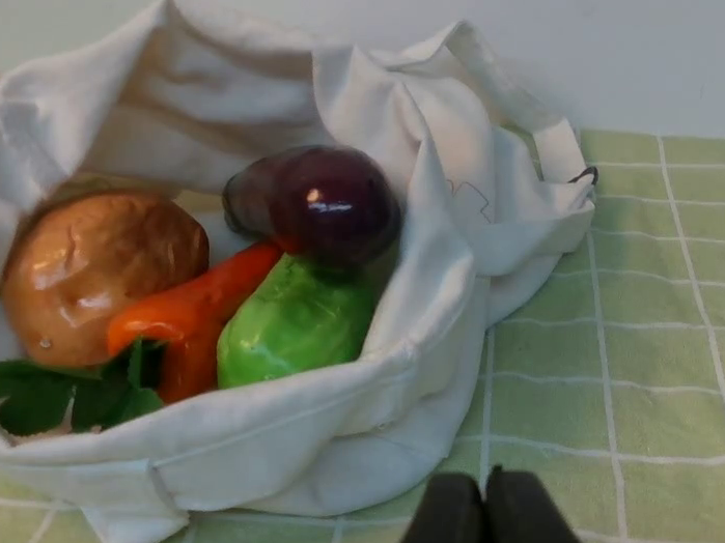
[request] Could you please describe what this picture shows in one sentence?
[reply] A white cloth bag holding what look like toy or real vegetables, including a brown potato-like one, an orange carrot-like one, a dark purple eggplant-like one and a bright green one, rests on a green cloth with a white grid pattern, with dark gripper tips at the bottom edge.
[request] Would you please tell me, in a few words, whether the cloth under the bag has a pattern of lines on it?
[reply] Yes, it does.
[request] How far is the bag at column 185, row 105 from me, looking through this camera? Answer in a sentence.
[reply] The bag at column 185, row 105 sits about 370 mm away.
[request] Which one is farther, camera-wise: the surface at column 267, row 297 or the surface at column 555, row 190? Answer in a sentence.
[reply] That would be the surface at column 555, row 190.
[request] Tell me the distance from the viewpoint to the surface at column 336, row 304. Answer in a sentence.
[reply] The depth is 338 mm.
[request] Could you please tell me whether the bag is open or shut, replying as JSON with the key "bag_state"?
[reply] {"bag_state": "open"}
